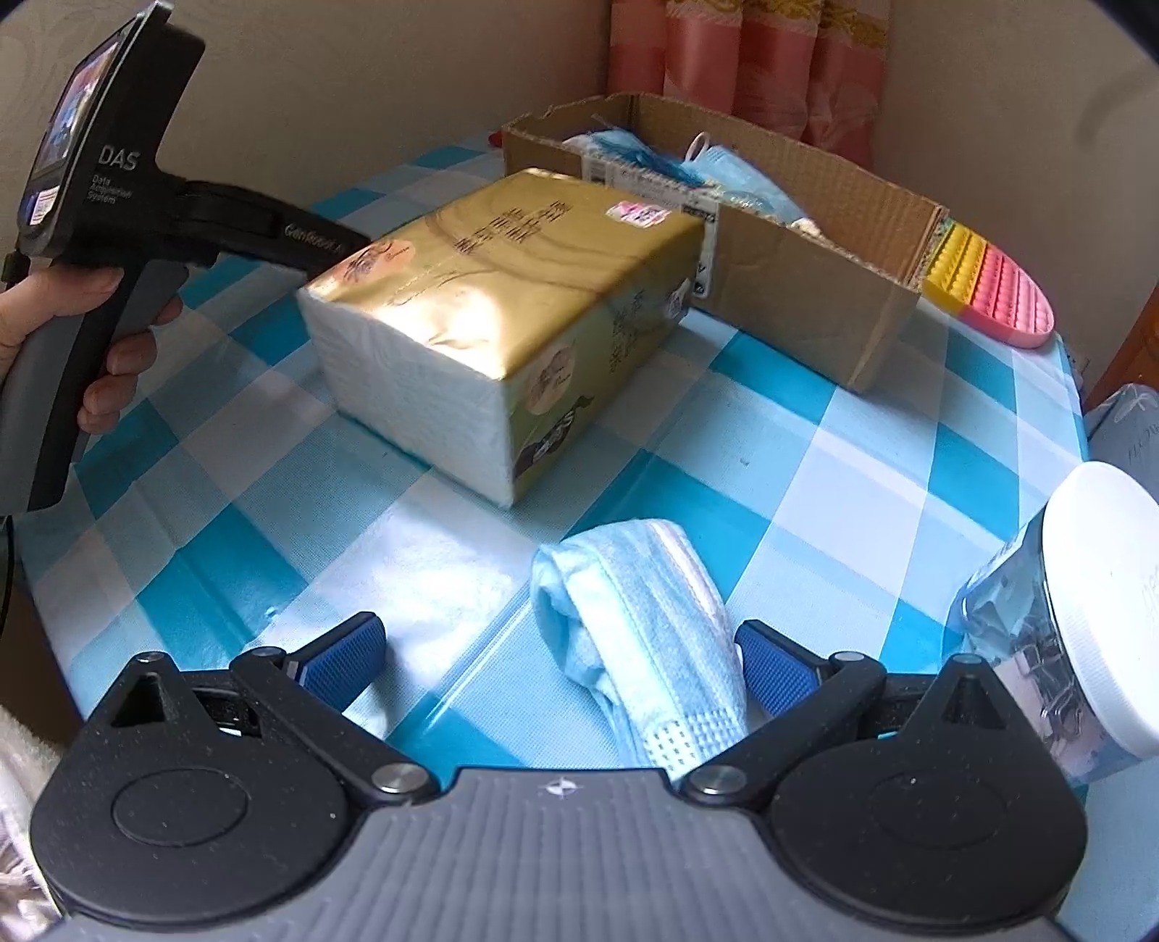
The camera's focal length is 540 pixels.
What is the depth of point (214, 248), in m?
0.150
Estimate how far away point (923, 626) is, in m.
0.155
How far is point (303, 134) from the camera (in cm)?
30.0
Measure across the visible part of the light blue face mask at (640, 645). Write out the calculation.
Real size ≈ 4.1 cm
Edges: (575, 682), (721, 600)
Apparent size = √((721 − 575)² + (682 − 600)²) = 167 px
